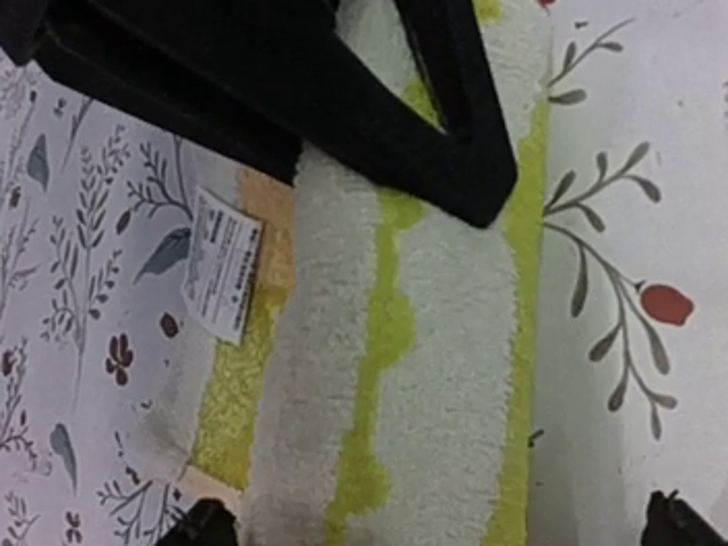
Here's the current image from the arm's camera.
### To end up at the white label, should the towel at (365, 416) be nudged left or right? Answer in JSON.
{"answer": "left"}

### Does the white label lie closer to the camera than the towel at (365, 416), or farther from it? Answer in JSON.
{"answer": "farther"}

